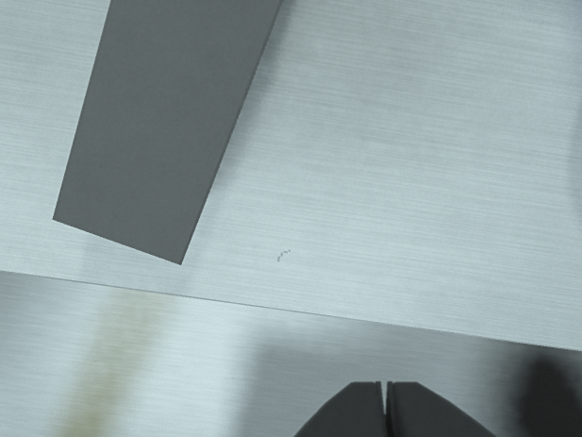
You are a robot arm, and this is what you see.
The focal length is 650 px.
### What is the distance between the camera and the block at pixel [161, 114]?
14.7 cm.

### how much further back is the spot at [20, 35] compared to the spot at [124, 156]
2.9 cm.

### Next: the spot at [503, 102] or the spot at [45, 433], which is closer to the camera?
The spot at [503, 102].

